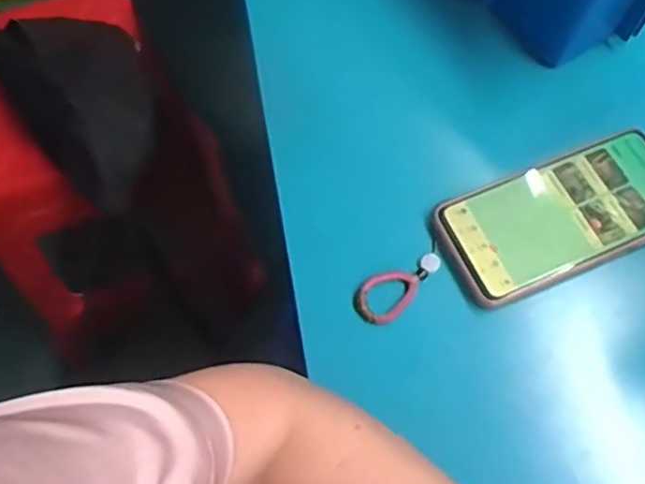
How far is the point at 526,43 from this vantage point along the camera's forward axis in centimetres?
51.0

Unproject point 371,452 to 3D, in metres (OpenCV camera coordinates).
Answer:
(0.025, 0.109, 0.336)

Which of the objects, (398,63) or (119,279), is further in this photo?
(119,279)

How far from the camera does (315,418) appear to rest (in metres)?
0.345

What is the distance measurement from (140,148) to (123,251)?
0.457 ft

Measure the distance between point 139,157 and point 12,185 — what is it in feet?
0.606

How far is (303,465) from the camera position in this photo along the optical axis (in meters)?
0.335

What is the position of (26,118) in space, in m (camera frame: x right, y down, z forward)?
(-0.369, -0.154, 0.808)

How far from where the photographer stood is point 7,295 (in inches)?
50.82

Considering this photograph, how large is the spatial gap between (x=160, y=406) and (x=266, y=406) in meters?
0.063

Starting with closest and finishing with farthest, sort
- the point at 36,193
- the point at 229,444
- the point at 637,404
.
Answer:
the point at 229,444, the point at 637,404, the point at 36,193

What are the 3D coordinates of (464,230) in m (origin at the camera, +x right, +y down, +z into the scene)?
(0.095, -0.008, 0.438)

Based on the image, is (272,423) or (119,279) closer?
(272,423)

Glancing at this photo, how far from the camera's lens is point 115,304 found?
0.837 meters

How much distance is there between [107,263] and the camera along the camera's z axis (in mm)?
818

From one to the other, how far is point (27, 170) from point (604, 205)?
0.669m

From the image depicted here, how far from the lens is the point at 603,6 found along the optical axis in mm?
457

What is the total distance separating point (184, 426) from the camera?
0.294 m

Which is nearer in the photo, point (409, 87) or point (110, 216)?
point (409, 87)

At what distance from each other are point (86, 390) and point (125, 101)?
507mm

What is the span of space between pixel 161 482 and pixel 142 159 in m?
0.533

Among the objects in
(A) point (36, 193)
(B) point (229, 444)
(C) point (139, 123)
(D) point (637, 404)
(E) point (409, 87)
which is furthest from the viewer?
(A) point (36, 193)

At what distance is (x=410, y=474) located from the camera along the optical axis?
1.092ft
